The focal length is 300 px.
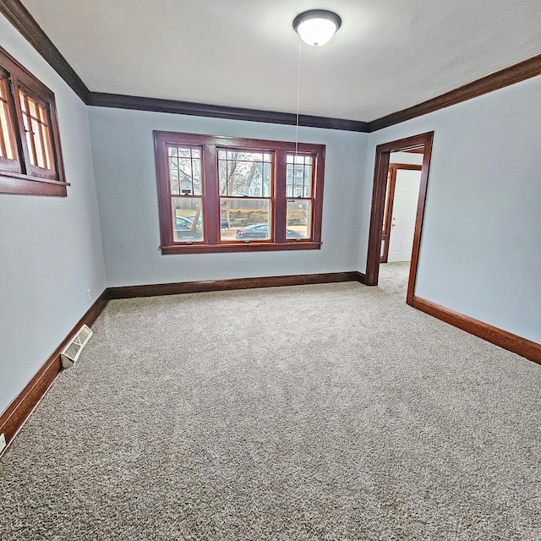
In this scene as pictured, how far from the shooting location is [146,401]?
198cm

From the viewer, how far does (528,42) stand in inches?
86.4

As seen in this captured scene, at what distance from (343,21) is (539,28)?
1335 mm

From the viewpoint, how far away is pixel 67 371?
231 cm

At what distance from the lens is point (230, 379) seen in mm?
2246

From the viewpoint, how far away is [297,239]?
4.75 meters

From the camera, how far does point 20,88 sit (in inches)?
81.2

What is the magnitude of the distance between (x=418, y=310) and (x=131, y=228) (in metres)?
3.86

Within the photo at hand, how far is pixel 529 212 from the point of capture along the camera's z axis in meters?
2.58

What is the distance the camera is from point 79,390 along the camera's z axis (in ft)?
6.86

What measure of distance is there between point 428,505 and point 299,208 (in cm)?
394

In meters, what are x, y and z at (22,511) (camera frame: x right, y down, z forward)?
(-1.05, 1.03, 1.25)

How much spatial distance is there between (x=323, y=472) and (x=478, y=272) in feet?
8.70

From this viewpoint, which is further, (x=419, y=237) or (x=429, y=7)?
(x=419, y=237)

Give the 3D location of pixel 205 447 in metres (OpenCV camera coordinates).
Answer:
(-0.35, 0.97, 1.62)

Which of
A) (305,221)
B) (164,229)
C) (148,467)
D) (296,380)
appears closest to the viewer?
(148,467)

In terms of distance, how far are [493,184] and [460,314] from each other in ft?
4.49

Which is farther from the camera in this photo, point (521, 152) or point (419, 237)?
point (419, 237)

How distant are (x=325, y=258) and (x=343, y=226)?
1.99ft

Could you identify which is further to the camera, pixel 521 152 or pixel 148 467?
pixel 521 152

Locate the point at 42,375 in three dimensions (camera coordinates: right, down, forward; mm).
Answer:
(-1571, 726, 2035)

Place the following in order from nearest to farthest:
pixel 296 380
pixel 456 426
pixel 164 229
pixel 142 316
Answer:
pixel 456 426, pixel 296 380, pixel 142 316, pixel 164 229

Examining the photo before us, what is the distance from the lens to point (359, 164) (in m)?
4.69
